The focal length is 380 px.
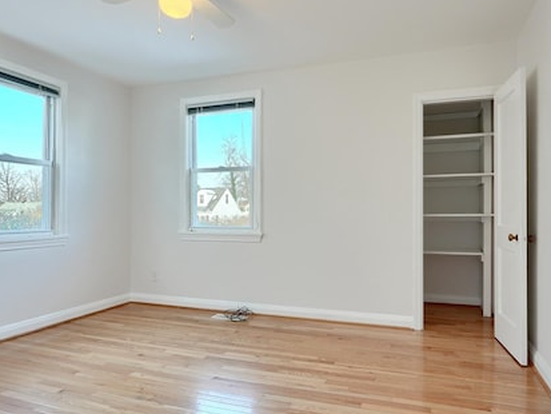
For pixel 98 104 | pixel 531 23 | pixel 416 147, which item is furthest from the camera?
pixel 98 104

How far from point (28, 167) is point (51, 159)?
0.80 feet

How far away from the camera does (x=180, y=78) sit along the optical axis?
4.44 meters

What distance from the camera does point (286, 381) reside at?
249 centimetres

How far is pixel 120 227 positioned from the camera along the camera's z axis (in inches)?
185

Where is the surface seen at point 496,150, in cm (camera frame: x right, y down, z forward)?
(191, -49, 316)

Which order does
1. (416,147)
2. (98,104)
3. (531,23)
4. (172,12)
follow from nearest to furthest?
(172,12) < (531,23) < (416,147) < (98,104)

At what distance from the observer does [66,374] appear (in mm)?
2675

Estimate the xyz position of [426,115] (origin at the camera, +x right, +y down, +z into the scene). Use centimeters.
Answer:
(190, -114, 465)

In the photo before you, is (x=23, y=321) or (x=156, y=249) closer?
(x=23, y=321)

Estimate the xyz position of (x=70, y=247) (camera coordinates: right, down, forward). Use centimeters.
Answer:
(-214, 43, 407)

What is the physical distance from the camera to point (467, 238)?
4481mm

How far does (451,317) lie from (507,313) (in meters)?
1.02

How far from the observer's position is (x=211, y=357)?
116 inches

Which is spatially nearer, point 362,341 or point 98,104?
point 362,341

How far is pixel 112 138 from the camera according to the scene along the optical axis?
15.0 feet

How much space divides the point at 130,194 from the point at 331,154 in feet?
8.54

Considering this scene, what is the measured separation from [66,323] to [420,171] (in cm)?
380

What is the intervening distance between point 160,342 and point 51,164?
7.00 feet

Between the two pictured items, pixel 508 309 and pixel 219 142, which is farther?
pixel 219 142

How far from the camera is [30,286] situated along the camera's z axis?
3.65 metres

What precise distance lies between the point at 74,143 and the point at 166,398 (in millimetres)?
2952

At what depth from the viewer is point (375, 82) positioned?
369cm
